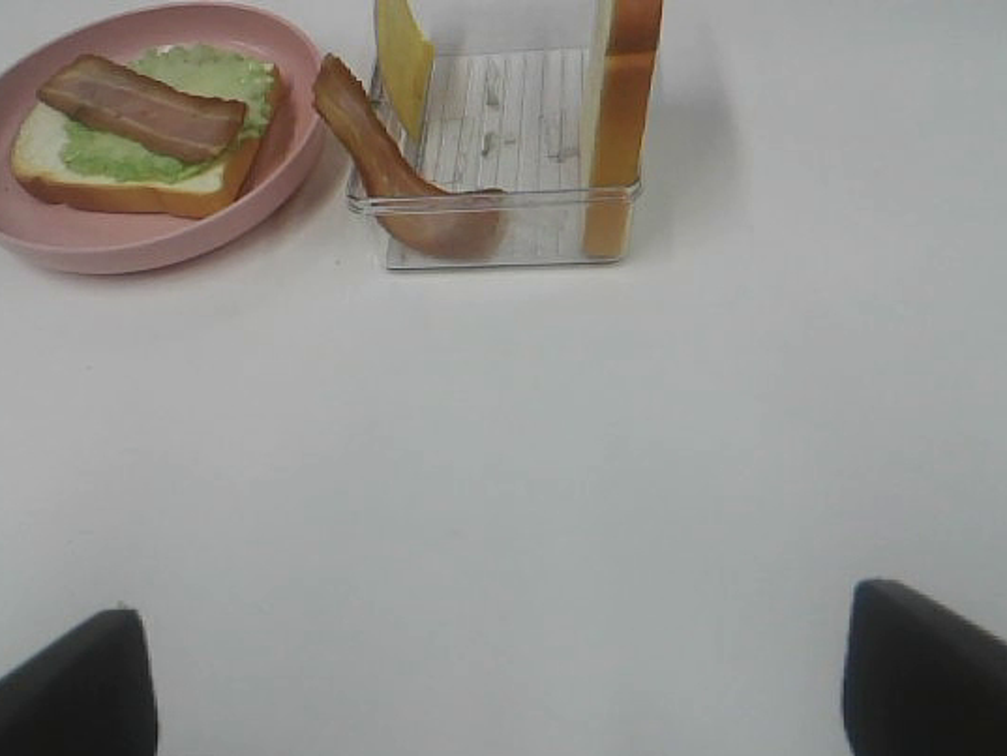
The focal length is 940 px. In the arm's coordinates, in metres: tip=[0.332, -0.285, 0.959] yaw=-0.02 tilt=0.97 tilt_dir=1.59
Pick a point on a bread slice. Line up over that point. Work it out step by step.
Bread slice: at (623, 42)
Going straight down, the gripper lands: below the picture
Offset right in the picture ≈ 0.051 m
Offset up in the picture ≈ 0.275 m
Picture right, in the arm's axes = (cos(yaw), sin(yaw)) = (cos(-0.02), sin(-0.02)) = (1.000, -0.020)
Picture up, in the arm's axes = (-sin(yaw), cos(yaw)) = (0.020, 1.000)
Move = offset right · picture right + offset up · picture up = 0.051 · (1.000, -0.020) + 0.275 · (0.020, 1.000) = (0.056, 0.274) m
Target = tip + move = (0.332, -0.285) + (0.056, 0.274) = (0.388, -0.011) m
Length of the move = √(0.056² + 0.274²) = 0.280 m
Lined up before moving (within 0.02 m)? 0.280 ≥ 0.02, so no
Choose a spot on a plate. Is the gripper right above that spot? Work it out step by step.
Plate: at (64, 239)
Going straight down, the gripper lands: below the picture
Offset right in the picture ≈ -0.221 m
Offset up in the picture ≈ 0.311 m
Picture right, in the arm's axes = (cos(yaw), sin(yaw)) = (cos(-0.02), sin(-0.02)) = (1.000, -0.020)
Picture up, in the arm's axes = (-sin(yaw), cos(yaw)) = (0.020, 1.000)
Move = offset right · picture right + offset up · picture up = -0.221 · (1.000, -0.020) + 0.311 · (0.020, 1.000) = (-0.215, 0.315) m
Target = tip + move = (0.332, -0.285) + (-0.215, 0.315) = (0.117, 0.030) m
Length of the move = √((-0.215)² + 0.315²) = 0.381 m
Lined up (within 0.02 m)? 0.381 ≥ 0.02, so no
